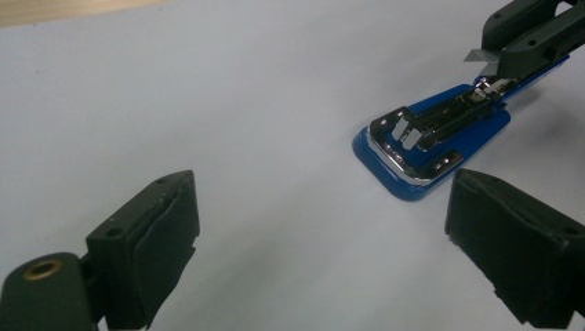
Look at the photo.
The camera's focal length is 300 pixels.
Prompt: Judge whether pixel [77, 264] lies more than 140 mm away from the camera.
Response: Nope

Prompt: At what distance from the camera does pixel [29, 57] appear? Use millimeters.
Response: Roughly 203 mm from the viewpoint.

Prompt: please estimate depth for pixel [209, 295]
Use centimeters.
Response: Around 13.5 cm.

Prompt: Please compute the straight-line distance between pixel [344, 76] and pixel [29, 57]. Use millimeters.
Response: It comes to 226 mm.

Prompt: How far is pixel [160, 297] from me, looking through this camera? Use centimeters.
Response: I'd say 7.3 cm.

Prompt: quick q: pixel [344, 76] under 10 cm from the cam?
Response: Nope

